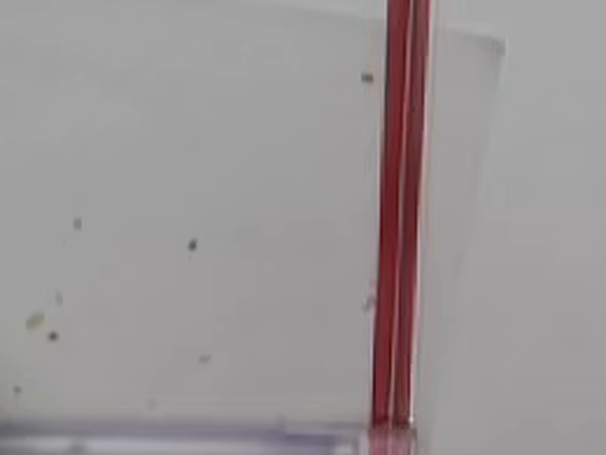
(1) Depth estimate for the surface at (325,355), please.
a. 18.5 cm
b. 29.8 cm
c. 77.7 cm
d. 48.2 cm
Solution: b
(2) how far is the surface at (103,299) from the surface at (416,5) in real life
a. 10.9 cm
b. 15.6 cm
Solution: a
(3) What's the z-distance of the surface at (576,183) from the camera?
a. 13.7 cm
b. 29.0 cm
Solution: b
(4) Less than 51 cm from the camera: is that where the surface at (602,409) is?
a. Yes
b. No
Solution: a
(5) Distance between the surface at (602,409) and the surface at (255,29) please
a. 22.2 cm
b. 36.5 cm
c. 60.0 cm
d. 13.5 cm
Solution: d
(6) I'd like the distance from the camera to the surface at (103,299).
a. 29.7 cm
b. 46.3 cm
Solution: a
(7) Find the depth of the surface at (255,29).
a. 60.2 cm
b. 87.4 cm
c. 41.5 cm
d. 28.6 cm
Solution: d
(8) How far away from the viewer does the surface at (416,5) sit?
a. 28.4 cm
b. 18.7 cm
Solution: a
